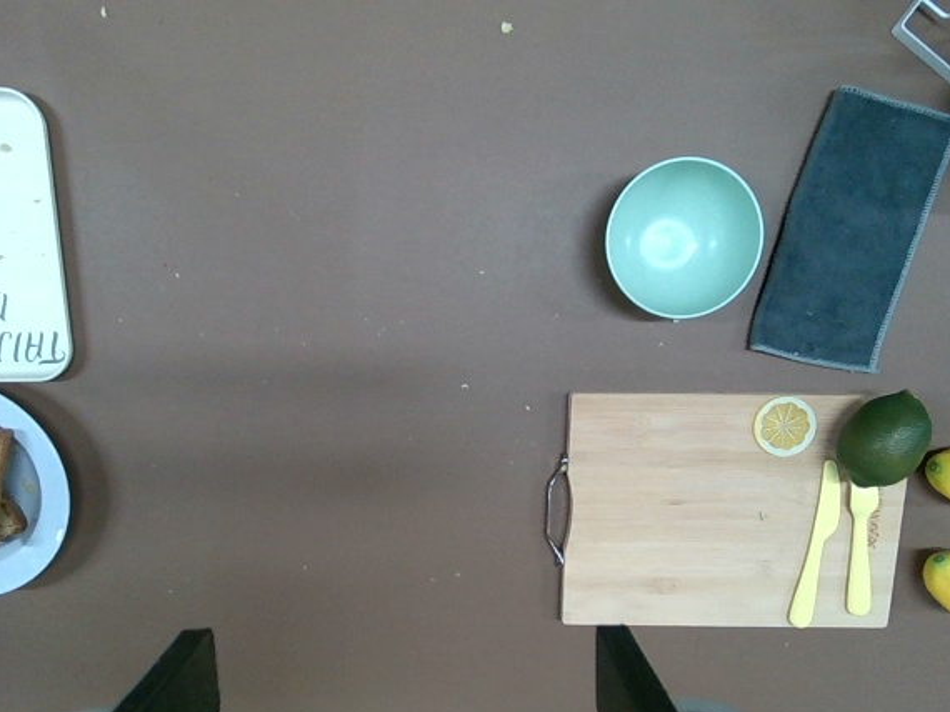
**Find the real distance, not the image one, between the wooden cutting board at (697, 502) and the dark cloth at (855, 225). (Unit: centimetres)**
Approx. 29.2 centimeters

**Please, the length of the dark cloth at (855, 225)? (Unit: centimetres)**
Approx. 23.8 centimeters

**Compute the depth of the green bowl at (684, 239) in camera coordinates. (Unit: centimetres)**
Approx. 58.2 centimeters

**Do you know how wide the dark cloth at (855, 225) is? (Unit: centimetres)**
Approx. 12.6 centimeters

